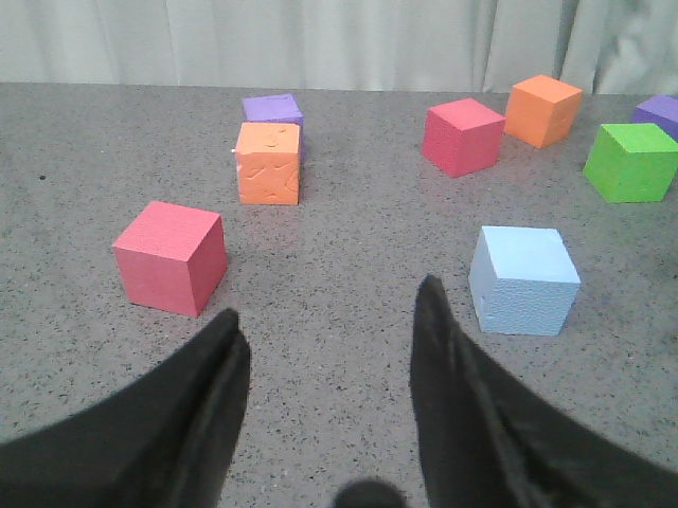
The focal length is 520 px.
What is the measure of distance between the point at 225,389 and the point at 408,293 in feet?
1.153

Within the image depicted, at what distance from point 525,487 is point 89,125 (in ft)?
2.294

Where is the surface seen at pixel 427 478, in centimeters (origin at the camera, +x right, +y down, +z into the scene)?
(1.8, 5.1, 10.8)

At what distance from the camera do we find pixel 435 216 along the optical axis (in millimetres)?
525

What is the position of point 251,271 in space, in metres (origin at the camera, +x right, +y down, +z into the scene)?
(-0.077, 0.036, 0.455)

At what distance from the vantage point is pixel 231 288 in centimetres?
43.9

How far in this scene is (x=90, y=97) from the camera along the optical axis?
721mm

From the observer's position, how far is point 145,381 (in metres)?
0.084

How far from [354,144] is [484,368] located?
0.560 m

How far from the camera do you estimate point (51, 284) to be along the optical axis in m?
0.438

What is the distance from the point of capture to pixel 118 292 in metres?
0.433

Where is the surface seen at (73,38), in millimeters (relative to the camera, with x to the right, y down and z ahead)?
(-365, -263, 719)

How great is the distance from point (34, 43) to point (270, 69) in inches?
12.79

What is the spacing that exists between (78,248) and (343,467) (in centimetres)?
31.3

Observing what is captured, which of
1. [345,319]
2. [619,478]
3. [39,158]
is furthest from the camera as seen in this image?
[39,158]

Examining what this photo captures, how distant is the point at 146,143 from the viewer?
2.060 feet

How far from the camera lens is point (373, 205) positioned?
53.7 cm

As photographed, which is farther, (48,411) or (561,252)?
(561,252)

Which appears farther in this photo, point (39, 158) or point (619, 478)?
point (39, 158)

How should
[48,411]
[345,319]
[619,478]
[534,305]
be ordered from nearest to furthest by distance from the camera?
1. [619,478]
2. [48,411]
3. [534,305]
4. [345,319]

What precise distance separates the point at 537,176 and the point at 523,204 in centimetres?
6.5

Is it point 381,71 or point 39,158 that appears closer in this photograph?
point 39,158

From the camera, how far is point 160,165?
1.929 ft
